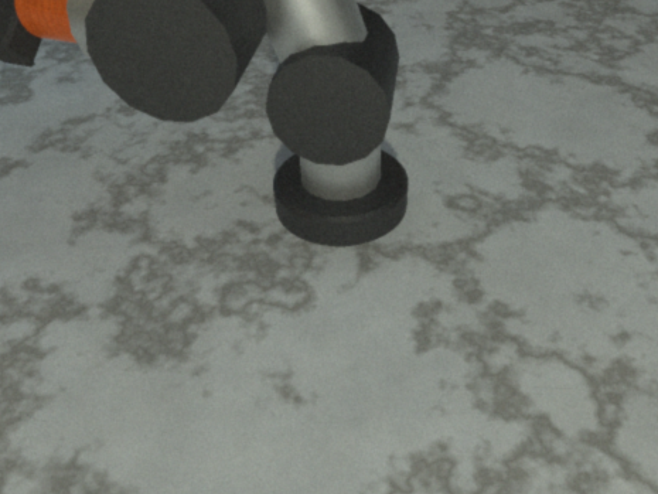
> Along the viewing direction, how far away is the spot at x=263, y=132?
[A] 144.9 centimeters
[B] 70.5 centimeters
B
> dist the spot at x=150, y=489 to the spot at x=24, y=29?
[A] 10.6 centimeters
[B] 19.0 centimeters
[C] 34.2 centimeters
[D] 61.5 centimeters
C
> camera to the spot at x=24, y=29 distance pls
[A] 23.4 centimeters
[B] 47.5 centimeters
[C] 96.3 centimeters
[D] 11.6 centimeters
B
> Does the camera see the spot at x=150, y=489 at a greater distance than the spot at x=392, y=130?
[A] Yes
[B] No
B
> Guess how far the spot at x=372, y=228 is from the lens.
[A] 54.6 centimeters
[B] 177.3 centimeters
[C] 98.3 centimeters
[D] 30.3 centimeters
A
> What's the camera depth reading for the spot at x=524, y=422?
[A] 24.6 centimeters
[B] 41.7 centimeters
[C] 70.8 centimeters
B
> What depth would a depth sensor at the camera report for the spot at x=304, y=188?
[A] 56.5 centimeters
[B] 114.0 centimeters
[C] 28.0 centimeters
A
